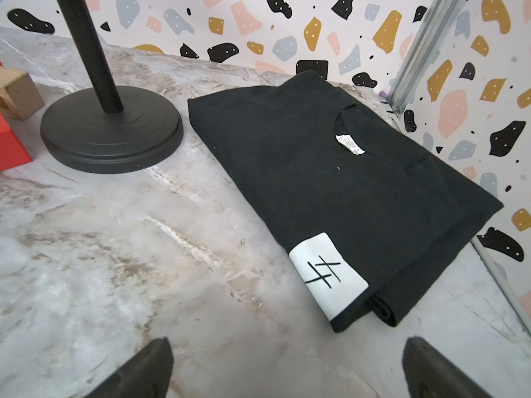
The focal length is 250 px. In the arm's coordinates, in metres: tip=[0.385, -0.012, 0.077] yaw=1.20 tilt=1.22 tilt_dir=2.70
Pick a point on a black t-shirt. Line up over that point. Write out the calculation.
Black t-shirt: at (372, 214)
Spot straight below the gripper: (270, 383)
Offset right in the picture ≈ 0.081 m
Offset up in the picture ≈ 0.115 m
Picture right, in the arm's axes = (cos(yaw), sin(yaw)) = (cos(1.20), sin(1.20)) = (0.362, 0.932)
Picture up, in the arm's axes = (-sin(yaw), cos(yaw)) = (-0.932, 0.362)
Move = offset right * picture right + offset up * picture up = 0.081 * (0.362, 0.932) + 0.115 * (-0.932, 0.362) = (-0.078, 0.117) m
New position = tip + move = (0.385, -0.012) + (-0.078, 0.117) = (0.307, 0.105) m
Distance to move = sqrt((-0.078)^2 + 0.117^2) = 0.141 m
Lined up before moving (within 0.02 m)? 0.141 >= 0.02, so no
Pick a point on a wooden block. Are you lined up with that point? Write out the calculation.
Wooden block: at (8, 85)
Spot straight below the gripper: (270, 383)
Offset right in the picture ≈ -0.236 m
Offset up in the picture ≈ 0.182 m
Picture right, in the arm's axes = (cos(yaw), sin(yaw)) = (cos(1.20), sin(1.20)) = (0.362, 0.932)
Picture up, in the arm's axes = (-sin(yaw), cos(yaw)) = (-0.932, 0.362)
Move = offset right * picture right + offset up * picture up = -0.236 * (0.362, 0.932) + 0.182 * (-0.932, 0.362) = (-0.255, -0.154) m
New position = tip + move = (0.385, -0.012) + (-0.255, -0.154) = (0.130, -0.166) m
Distance to move = sqrt((-0.255)^2 + (-0.154)^2) = 0.298 m
Lined up (within 0.02 m)? 0.298 >= 0.02, so no
